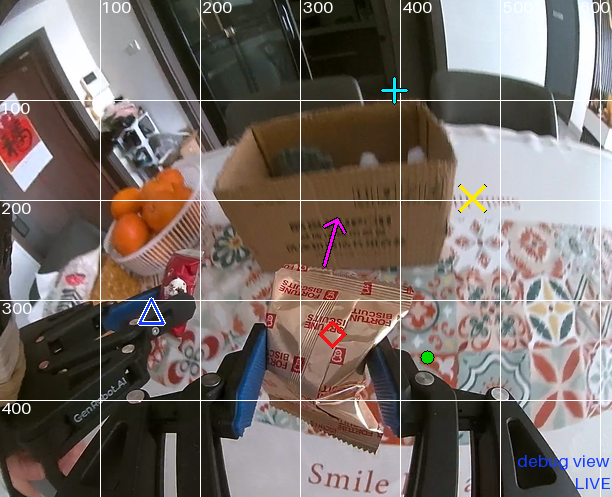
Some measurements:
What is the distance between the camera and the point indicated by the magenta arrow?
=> about 25.5 cm
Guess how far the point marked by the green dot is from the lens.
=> about 23.7 cm
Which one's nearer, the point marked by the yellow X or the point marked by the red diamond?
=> the point marked by the red diamond
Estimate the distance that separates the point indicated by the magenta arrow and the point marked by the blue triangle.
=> about 18.4 cm
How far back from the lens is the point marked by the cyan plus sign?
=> about 133.2 cm
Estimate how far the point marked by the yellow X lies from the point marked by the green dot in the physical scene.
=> about 25.7 cm
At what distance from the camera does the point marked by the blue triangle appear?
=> about 13.0 cm
